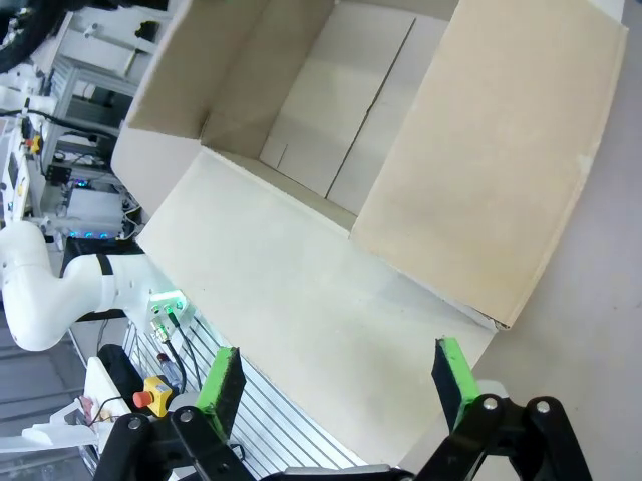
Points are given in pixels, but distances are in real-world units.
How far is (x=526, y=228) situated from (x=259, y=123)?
1.124ft

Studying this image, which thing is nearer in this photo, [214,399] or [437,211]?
[214,399]

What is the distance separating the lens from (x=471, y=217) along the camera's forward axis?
0.208 metres

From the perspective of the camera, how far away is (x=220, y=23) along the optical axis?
312 mm

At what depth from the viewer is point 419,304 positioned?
244 mm

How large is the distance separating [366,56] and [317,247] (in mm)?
249

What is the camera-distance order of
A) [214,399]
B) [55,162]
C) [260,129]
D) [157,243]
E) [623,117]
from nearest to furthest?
[214,399] < [623,117] < [157,243] < [260,129] < [55,162]

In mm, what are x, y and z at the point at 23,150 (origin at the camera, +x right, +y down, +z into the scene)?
(-1699, -560, 1517)

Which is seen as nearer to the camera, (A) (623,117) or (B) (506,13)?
(B) (506,13)

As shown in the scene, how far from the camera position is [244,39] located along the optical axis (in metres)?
0.347

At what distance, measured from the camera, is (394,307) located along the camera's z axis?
9.87 inches

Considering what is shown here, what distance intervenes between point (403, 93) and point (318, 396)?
0.309m

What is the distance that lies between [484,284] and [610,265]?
0.164 metres

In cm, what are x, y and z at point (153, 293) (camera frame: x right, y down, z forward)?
(-33.0, 8.7, 66.2)

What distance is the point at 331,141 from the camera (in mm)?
406

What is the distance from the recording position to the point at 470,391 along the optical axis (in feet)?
0.331

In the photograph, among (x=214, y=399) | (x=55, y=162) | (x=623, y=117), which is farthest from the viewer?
(x=55, y=162)

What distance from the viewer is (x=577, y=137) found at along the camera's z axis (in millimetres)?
184

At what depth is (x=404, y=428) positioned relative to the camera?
222 mm

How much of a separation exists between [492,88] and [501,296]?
130 millimetres

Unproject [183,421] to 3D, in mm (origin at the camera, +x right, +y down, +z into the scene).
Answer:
(-39, 48, 89)

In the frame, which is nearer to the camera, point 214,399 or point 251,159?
point 214,399

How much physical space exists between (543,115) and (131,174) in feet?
2.264
